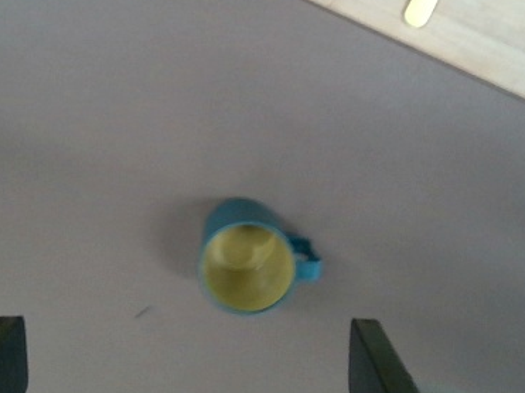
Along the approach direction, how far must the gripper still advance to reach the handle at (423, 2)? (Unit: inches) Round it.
14 inches
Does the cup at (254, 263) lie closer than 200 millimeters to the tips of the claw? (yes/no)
no
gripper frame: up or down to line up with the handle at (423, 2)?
up
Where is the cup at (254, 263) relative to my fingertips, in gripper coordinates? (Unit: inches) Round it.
2 inches to the right, then 3 inches down, then 14 inches forward
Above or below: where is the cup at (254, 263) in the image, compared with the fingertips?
above
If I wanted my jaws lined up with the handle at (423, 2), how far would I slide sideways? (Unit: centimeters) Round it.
19 centimeters to the right
